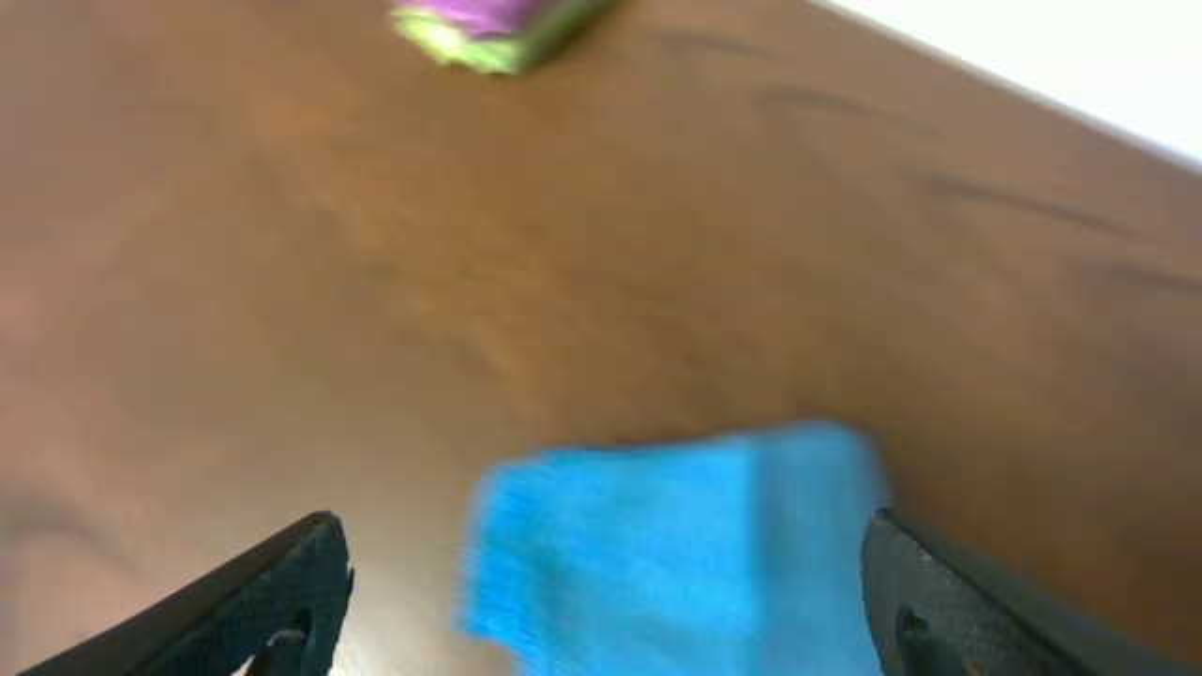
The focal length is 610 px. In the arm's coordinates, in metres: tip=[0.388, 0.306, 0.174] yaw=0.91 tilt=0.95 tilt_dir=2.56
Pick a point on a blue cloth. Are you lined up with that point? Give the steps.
Blue cloth: at (665, 554)
Where the gripper would land if it went straight down: (636, 628)
Error right in the picture ≈ 0.012 m
Error up in the picture ≈ 0.024 m
Picture right, in the arm's axes = (cos(yaw), sin(yaw)) = (cos(0.91), sin(0.91)) = (0.614, 0.790)
Picture up, in the arm's axes = (-sin(yaw), cos(yaw)) = (-0.790, 0.614)
Move = error right × picture right + error up × picture up = 0.012 × (0.614, 0.790) + 0.024 × (-0.790, 0.614) = (-0.012, 0.024) m
New position = tip + move = (0.388, 0.306) + (-0.012, 0.024) = (0.376, 0.330) m
Distance to move = √((-0.012)² + 0.024²) = 0.027 m
Lined up (within 0.02 m)? 0.027 ≥ 0.02, so no
